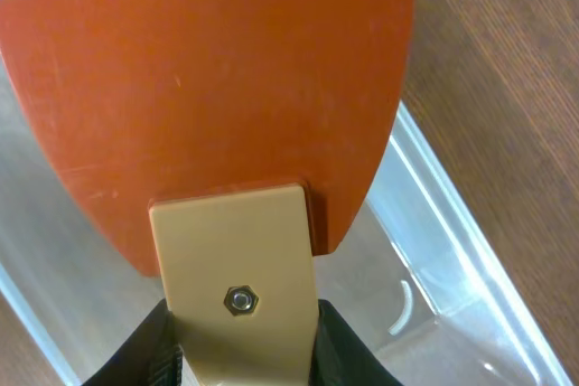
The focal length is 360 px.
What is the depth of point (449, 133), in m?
0.242
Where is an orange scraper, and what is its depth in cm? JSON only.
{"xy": [207, 91], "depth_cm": 8.1}
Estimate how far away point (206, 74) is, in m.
0.080
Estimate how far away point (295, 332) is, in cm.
8.3
